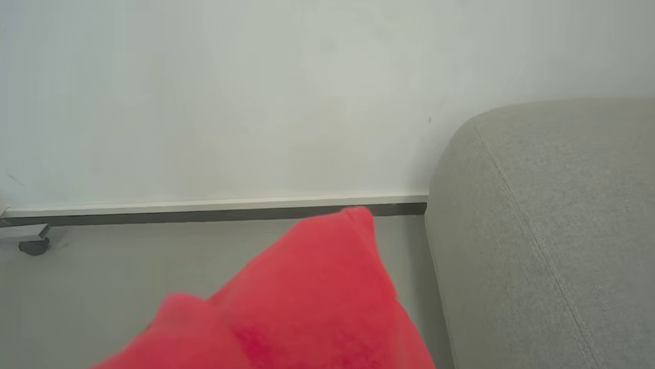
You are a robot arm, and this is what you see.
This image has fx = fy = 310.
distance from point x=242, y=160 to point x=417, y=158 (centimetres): 38.9
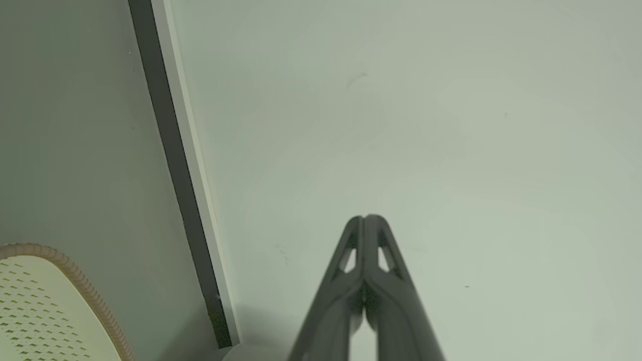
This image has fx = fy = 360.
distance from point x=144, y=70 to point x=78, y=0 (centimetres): 13.8
